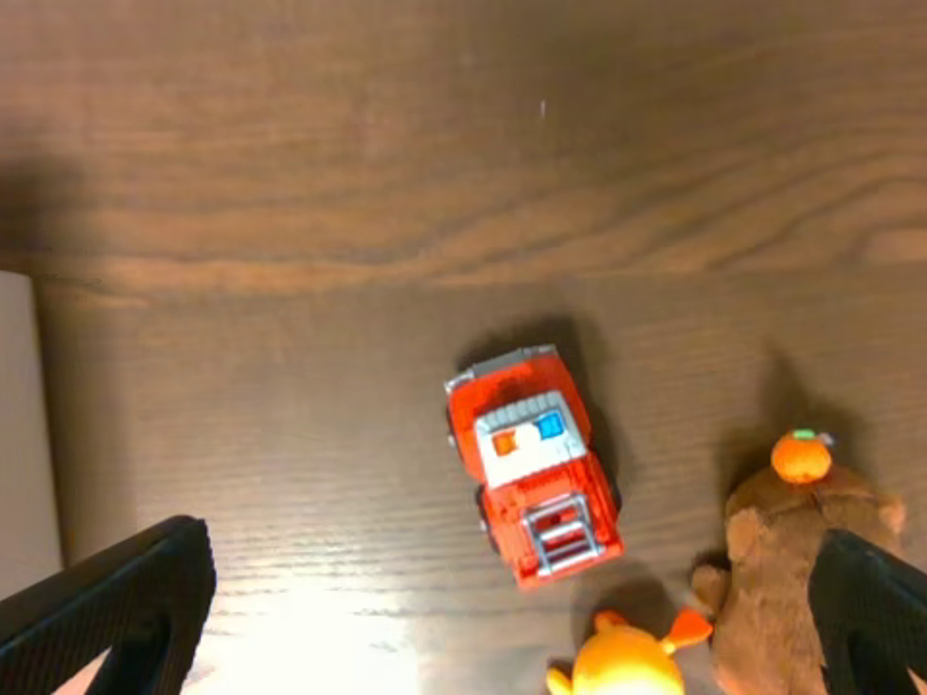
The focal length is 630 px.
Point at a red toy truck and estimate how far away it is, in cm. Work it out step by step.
Pixel: (518, 417)
Endpoints: (494, 359), (574, 572)
Span in pixels = √((574 - 494)² + (572 - 359)²) = 228 px
Physical span ≈ 9.7 cm
Depth = focal length · physical span / span in pixels = 630 · 9.7 / 228 = 26.8 cm
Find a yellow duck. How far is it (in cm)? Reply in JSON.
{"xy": [626, 665], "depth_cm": 27.7}
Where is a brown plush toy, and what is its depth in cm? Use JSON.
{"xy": [806, 495], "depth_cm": 26.8}
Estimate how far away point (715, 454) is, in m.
0.314
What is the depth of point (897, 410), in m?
0.316
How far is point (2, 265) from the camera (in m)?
0.314
